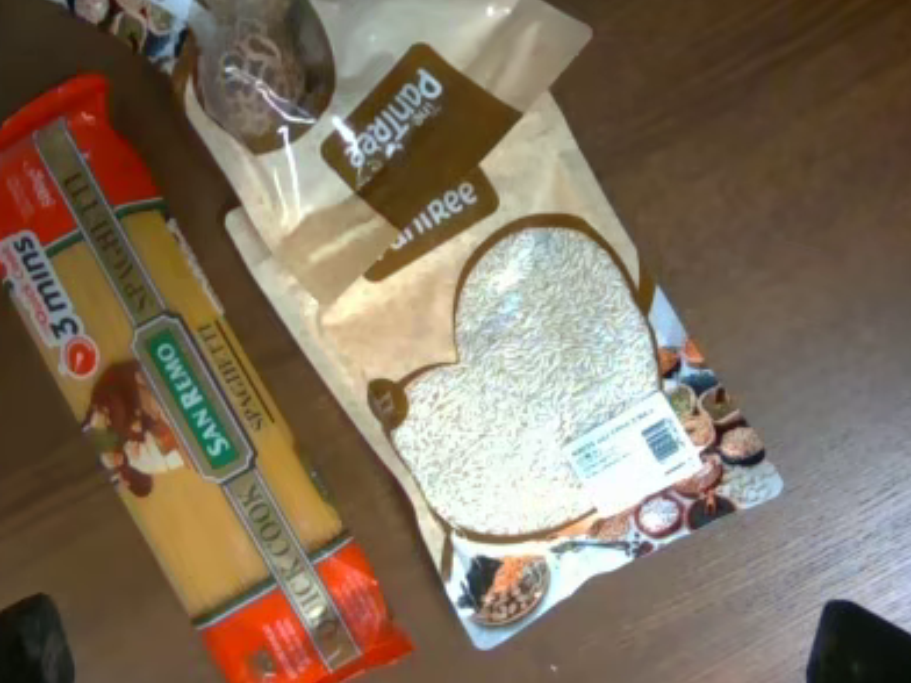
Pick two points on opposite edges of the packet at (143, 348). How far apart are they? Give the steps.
Physical span ≈ 29.8 cm
Opposite edges: (7, 122), (342, 680)
Span in pixels = √((342 - 7)² + (680 - 122)²) = 651 px
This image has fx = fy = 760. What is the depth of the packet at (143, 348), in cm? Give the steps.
Distance from the camera = focal length × physical span / span in pixels = 760 × 29.8 / 651 = 34.8 cm
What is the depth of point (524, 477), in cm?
33.2
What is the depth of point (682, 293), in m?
0.343
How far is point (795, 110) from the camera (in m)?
0.334
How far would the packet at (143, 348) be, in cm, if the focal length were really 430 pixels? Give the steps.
Distance from the camera = focal length × physical span / span in pixels = 430 × 29.8 / 651 = 19.7 cm
